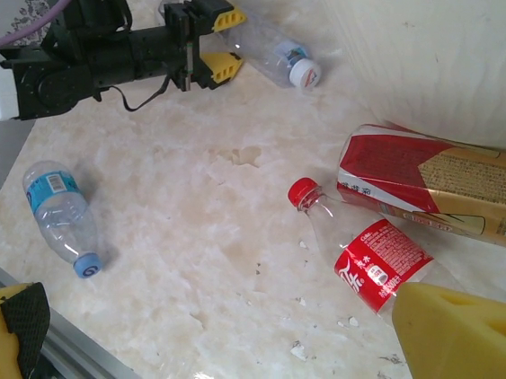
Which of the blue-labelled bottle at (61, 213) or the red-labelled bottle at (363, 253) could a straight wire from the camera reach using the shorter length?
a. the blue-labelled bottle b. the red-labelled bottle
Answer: b
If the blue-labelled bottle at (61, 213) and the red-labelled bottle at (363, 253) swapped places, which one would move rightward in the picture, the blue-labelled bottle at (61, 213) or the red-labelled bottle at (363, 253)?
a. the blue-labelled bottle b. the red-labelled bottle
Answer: a
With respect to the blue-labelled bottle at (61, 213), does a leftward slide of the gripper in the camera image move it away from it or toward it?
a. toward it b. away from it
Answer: a
